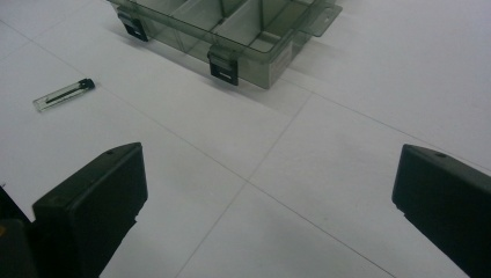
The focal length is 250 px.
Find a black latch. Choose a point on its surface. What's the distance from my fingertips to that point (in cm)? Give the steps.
Where the fingertips would meet: pixel (264, 153), depth ≈ 11.2 cm
Black latch: pixel (222, 57), depth ≈ 19.5 cm
Ahead = object depth − fingertip depth = 19.5 − 11.2 = 8.3 cm
Right of the fingertips ≈ -2.6 cm
Down from the fingertips ≈ -7.0 cm
Distance = √(ahead² + right² + down²) = √(8.3² + (-2.6)² + (-7.0)²) = 11.2 cm
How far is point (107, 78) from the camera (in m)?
0.242
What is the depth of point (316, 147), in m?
0.183
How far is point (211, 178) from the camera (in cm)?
17.9
